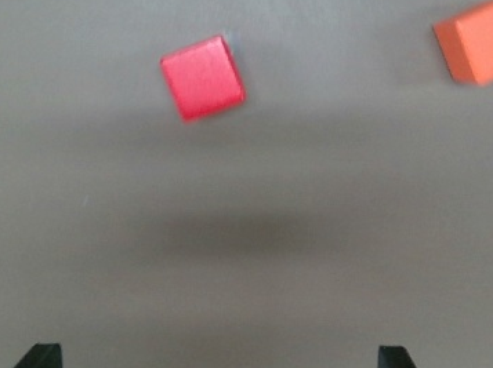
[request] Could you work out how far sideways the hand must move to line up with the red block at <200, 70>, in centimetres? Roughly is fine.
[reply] 3 left
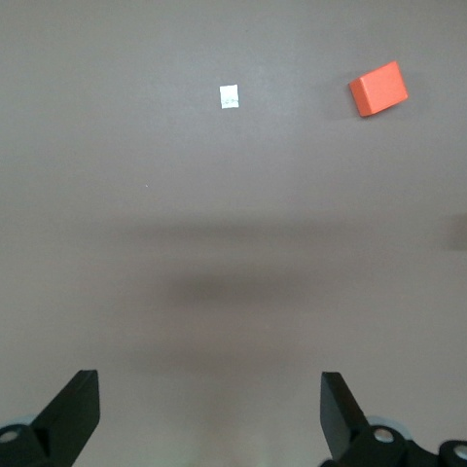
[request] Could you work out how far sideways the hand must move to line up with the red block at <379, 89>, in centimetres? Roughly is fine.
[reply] 19 right
